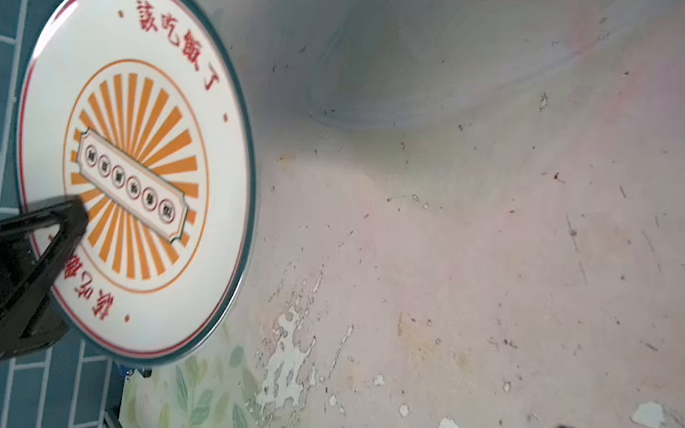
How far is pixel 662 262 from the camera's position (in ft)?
0.68

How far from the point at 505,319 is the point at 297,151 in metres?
0.21

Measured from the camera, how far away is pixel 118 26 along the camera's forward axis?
206 mm

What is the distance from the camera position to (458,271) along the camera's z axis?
27.5cm

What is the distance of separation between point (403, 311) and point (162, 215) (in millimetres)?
159

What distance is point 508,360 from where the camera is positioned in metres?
0.25

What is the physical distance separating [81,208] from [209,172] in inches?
3.75

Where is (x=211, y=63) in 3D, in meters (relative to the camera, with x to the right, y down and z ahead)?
(-0.052, -0.056, 0.181)

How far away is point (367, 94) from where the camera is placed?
1.104 ft

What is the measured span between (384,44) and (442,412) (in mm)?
221

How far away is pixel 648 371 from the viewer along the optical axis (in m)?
0.21

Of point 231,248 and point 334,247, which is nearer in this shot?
point 231,248

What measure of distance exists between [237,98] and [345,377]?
22.0cm

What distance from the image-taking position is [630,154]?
21.7 centimetres

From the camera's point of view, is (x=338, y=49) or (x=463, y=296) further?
(x=338, y=49)

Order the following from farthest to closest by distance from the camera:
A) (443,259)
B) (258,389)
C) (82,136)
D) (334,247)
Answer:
(258,389) → (334,247) → (443,259) → (82,136)

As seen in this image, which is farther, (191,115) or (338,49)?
(338,49)

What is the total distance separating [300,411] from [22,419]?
478 mm

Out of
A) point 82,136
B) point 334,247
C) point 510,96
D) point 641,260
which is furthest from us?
point 334,247

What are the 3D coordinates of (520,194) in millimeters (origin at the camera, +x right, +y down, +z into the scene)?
(91, -10, 252)

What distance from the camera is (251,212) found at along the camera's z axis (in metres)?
0.18

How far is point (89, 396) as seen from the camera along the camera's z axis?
0.67 meters

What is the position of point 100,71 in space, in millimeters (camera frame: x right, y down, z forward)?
(-119, -65, 219)
